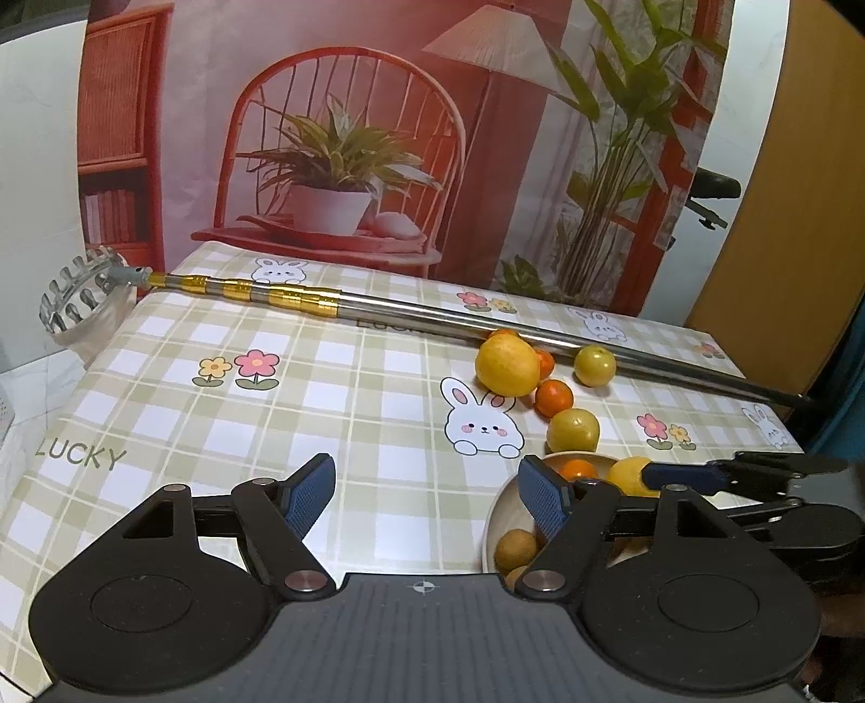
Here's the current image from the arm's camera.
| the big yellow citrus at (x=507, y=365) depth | 35.8 centimetres. |
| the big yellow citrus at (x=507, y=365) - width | 6.4 centimetres. |
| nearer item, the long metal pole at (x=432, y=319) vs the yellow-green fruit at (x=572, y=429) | The yellow-green fruit. |
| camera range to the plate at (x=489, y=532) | 23.4 centimetres. |
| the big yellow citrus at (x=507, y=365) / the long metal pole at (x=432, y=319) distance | 11.0 centimetres. |
